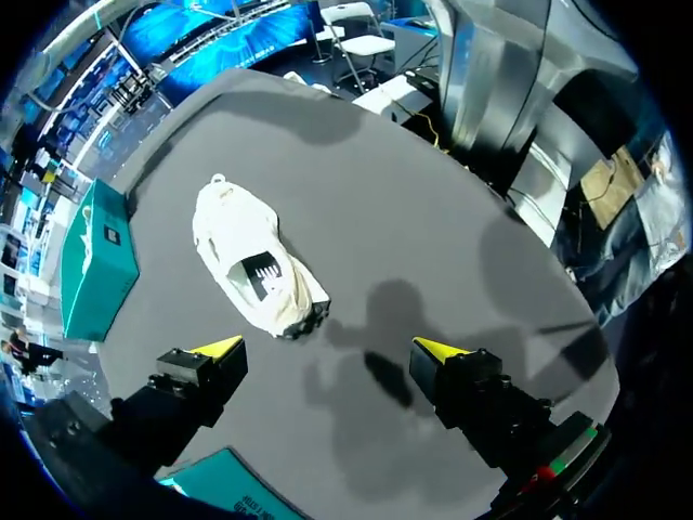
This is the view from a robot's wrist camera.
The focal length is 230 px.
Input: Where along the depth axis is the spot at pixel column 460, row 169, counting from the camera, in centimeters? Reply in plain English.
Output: The spot at pixel column 460, row 169 has a depth from the camera of 32.8 cm.
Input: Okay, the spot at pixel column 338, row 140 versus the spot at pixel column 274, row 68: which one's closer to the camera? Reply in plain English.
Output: In the depth comparison of the spot at pixel column 338, row 140 and the spot at pixel column 274, row 68, the closer one is the spot at pixel column 338, row 140.
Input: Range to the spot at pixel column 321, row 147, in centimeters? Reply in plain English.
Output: The scene depth at the spot at pixel column 321, row 147 is 37.7 cm.
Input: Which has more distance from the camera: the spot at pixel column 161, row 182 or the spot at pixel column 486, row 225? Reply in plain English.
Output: In this photo, of the spot at pixel column 486, row 225 and the spot at pixel column 161, row 182, the more distant one is the spot at pixel column 161, row 182.
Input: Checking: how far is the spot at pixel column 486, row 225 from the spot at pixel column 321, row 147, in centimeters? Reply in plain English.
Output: The spot at pixel column 486, row 225 and the spot at pixel column 321, row 147 sit about 30.9 cm from each other.
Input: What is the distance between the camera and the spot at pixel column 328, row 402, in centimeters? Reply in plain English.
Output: The photo places the spot at pixel column 328, row 402 at a depth of 26.2 cm.
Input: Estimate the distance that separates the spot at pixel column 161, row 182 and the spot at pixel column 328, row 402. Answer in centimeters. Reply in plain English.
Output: The real-world distance between the spot at pixel column 161, row 182 and the spot at pixel column 328, row 402 is approximately 62.1 cm.
